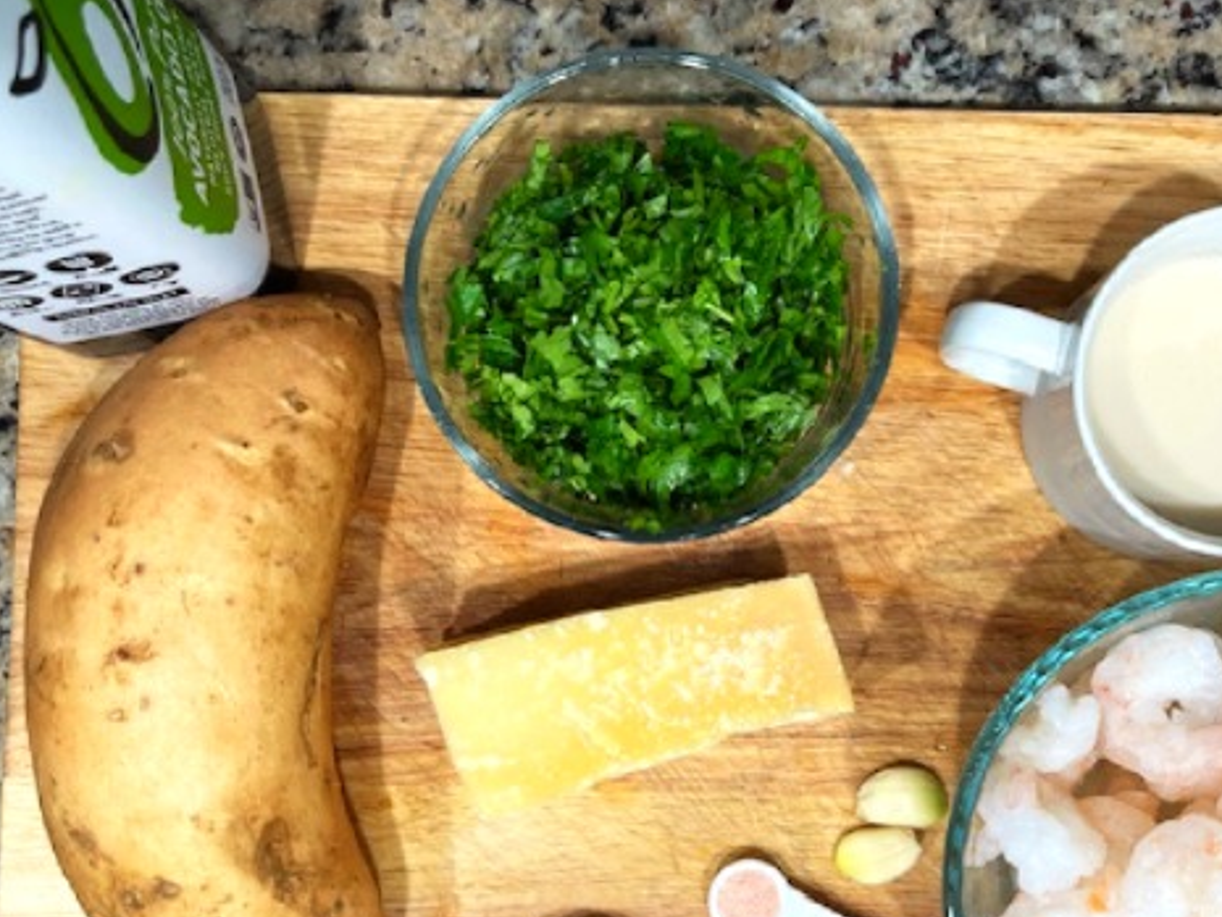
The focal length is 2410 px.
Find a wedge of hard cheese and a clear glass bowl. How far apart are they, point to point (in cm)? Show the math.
Wedge of hard cheese: pixel (632, 687), depth ≈ 57.9 cm
Clear glass bowl: pixel (645, 114), depth ≈ 59.5 cm
Offset across the image ≈ 14.1 cm
Depth offset = 59.5 - 57.9 = 1.6 cm
Total distance = sqrt(offset across the image^2 + depth offset^2) = sqrt(14.1^2 + 1.6^2) = 14.2 cm
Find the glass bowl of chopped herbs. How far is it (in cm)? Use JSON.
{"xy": [650, 295], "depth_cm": 56.3}
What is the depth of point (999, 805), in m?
0.538
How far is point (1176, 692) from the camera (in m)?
0.537
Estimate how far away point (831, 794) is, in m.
0.596
